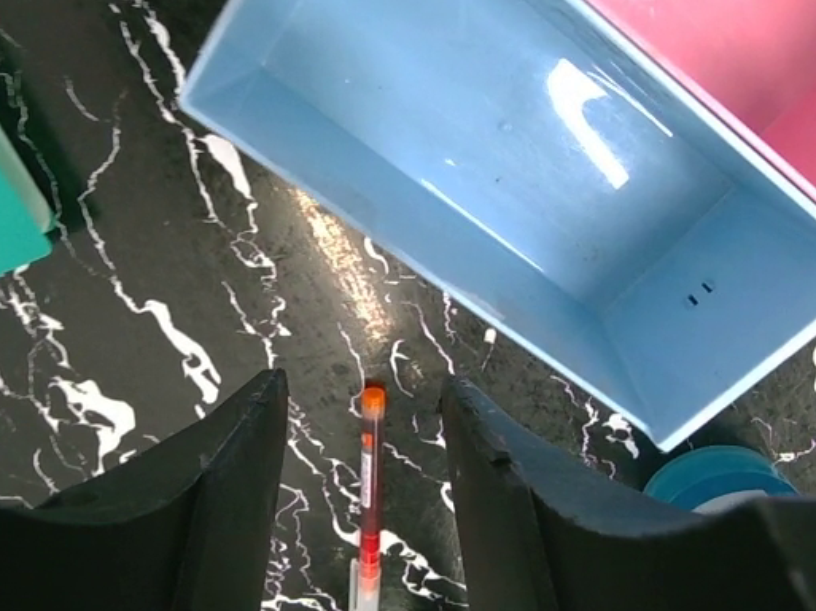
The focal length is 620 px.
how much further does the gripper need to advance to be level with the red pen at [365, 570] 1.1 centimeters
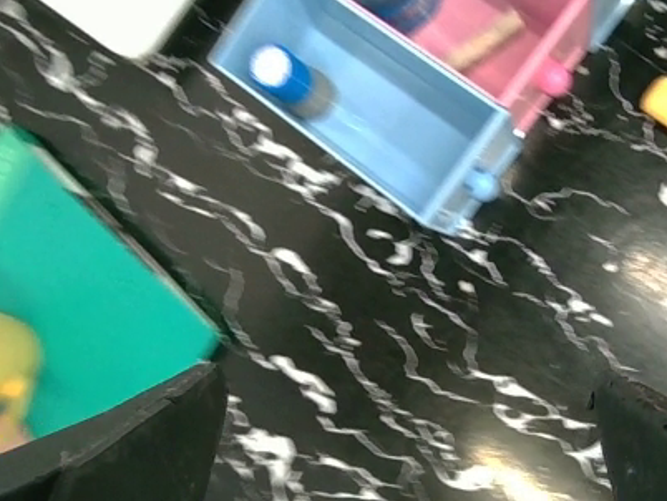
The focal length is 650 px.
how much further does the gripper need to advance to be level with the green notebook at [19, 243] 25.3 centimeters
